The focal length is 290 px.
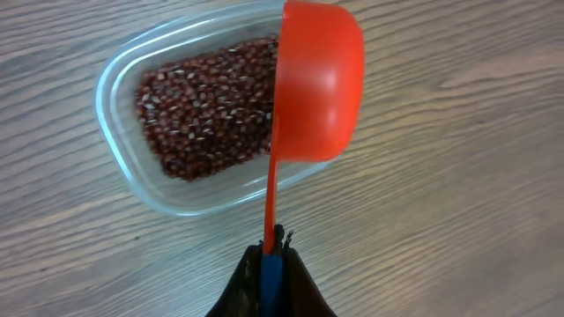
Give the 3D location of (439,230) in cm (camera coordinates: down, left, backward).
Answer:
(8.9, -19.5, -34.7)

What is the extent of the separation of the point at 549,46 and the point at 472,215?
0.217 metres

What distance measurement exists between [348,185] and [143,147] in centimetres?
19.9

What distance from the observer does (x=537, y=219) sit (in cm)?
38.9

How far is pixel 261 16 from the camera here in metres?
0.234

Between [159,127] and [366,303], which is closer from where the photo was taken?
[159,127]

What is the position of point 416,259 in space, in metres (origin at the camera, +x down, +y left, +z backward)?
(0.125, -0.167, -0.347)

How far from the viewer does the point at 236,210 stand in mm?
273

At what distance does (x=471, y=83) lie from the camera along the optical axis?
31.4 centimetres

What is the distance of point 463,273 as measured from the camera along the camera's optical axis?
374 millimetres

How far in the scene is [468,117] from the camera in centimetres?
32.3

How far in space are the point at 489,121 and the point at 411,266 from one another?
0.639ft

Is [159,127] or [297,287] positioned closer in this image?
[297,287]

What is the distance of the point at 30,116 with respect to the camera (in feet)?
0.701

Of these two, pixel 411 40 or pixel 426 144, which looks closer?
pixel 411 40

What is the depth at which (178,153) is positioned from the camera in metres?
0.214

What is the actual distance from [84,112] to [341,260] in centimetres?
28.5

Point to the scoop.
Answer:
(316, 84)
